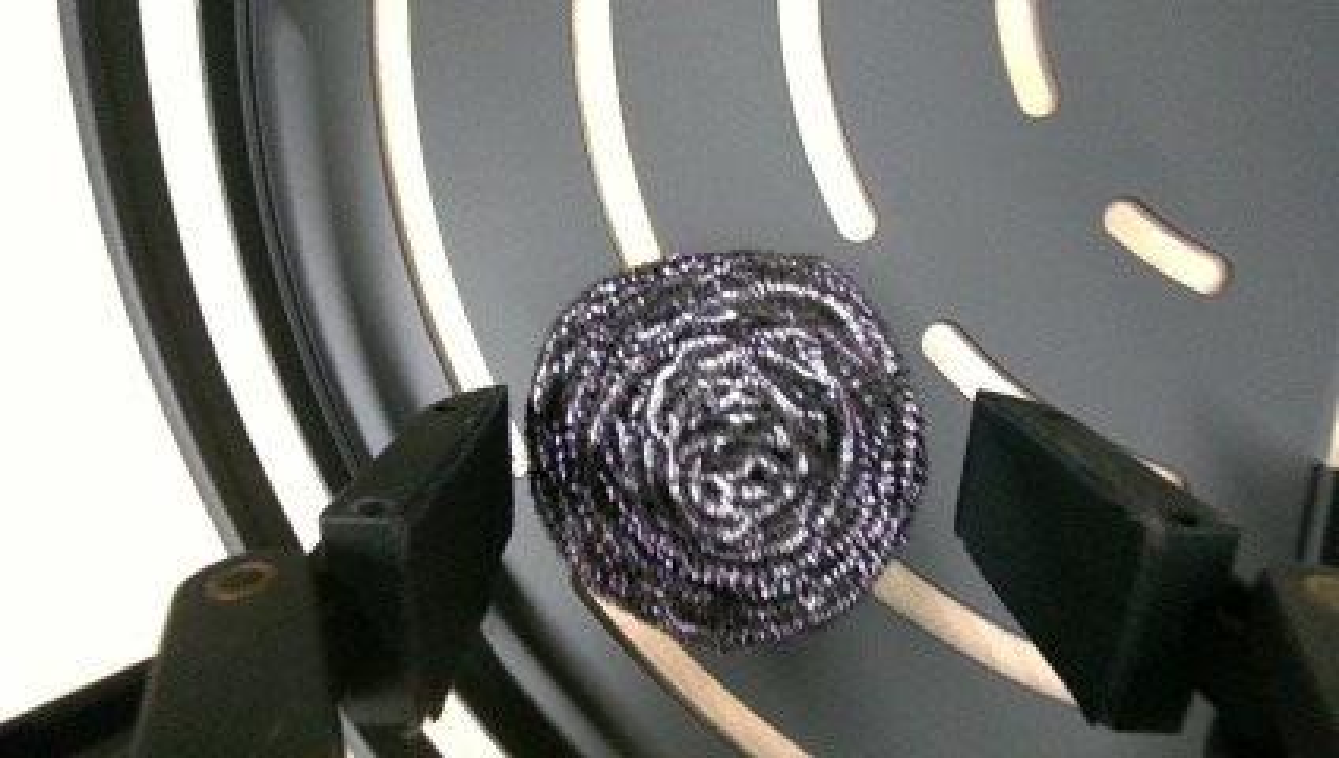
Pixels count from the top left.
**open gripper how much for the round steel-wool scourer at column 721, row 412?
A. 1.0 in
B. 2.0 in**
B.

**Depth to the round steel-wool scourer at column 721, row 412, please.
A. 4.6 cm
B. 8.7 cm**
B.

